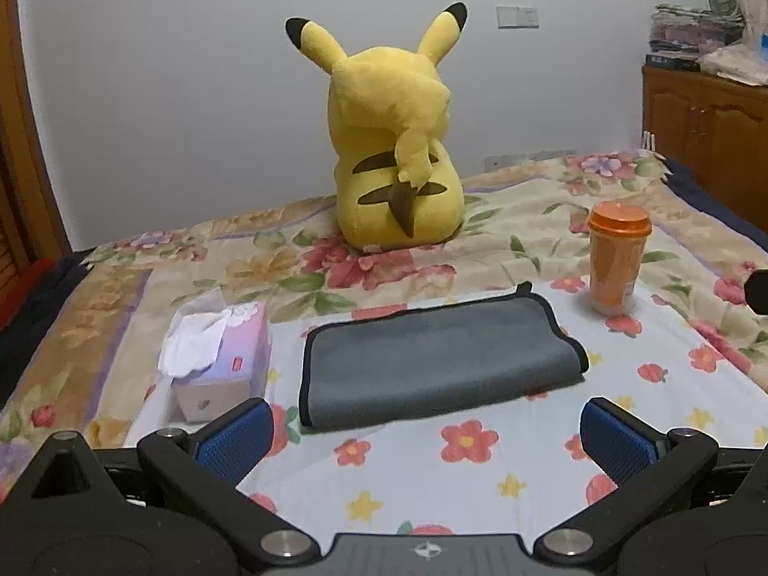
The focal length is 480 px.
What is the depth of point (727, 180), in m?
1.521
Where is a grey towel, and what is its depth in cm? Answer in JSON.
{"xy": [424, 361], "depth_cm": 53.2}
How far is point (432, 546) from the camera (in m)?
0.060
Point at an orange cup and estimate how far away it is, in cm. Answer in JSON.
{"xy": [619, 228], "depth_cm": 54.5}
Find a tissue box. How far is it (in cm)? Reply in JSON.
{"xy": [238, 373], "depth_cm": 46.2}
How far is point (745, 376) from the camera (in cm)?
46.8
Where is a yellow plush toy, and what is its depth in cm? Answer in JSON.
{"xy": [399, 187], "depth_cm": 78.8}
